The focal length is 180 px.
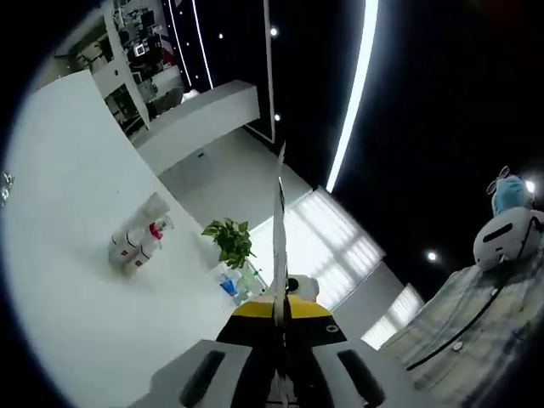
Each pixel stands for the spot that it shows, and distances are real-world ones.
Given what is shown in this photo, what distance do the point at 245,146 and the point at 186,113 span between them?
1.57m

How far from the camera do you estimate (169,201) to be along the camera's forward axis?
1054 mm

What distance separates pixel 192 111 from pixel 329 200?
2689 mm

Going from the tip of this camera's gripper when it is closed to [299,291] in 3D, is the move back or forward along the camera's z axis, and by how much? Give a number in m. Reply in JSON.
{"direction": "forward", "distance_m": 0.126}

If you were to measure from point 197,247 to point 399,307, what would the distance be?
10.554 ft

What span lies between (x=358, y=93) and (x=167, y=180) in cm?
351.1

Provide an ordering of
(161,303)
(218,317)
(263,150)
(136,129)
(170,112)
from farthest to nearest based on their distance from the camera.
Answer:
(263,150)
(170,112)
(136,129)
(218,317)
(161,303)

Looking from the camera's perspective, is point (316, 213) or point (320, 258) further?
point (316, 213)

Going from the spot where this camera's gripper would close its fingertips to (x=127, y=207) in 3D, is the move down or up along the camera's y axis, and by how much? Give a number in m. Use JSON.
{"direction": "up", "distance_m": 0.076}

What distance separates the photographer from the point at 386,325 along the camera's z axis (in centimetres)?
216.8

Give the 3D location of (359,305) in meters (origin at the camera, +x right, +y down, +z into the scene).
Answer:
(1.226, 1.382, 2.314)

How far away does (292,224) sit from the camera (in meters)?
2.85

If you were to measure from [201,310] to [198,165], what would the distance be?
131.22 inches

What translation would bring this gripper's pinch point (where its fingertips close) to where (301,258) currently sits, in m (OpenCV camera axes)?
(0.319, 0.595, 2.488)

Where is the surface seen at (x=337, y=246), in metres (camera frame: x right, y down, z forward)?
(0.894, 0.494, 2.696)

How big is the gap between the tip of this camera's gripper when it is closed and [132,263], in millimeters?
355

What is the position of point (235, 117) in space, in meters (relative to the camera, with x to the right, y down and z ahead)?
(-0.746, -1.652, 2.655)

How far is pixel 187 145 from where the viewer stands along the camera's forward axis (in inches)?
96.44

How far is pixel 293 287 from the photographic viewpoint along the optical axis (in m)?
0.26

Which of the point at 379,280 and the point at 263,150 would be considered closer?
the point at 379,280

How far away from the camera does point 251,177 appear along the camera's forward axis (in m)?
3.20

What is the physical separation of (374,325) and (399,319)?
568 mm

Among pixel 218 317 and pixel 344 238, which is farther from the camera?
pixel 344 238

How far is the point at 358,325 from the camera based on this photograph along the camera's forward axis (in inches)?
85.73

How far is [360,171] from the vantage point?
2.50 metres

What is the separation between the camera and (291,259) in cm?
261.0

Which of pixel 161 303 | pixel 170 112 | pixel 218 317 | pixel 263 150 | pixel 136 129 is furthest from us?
pixel 263 150
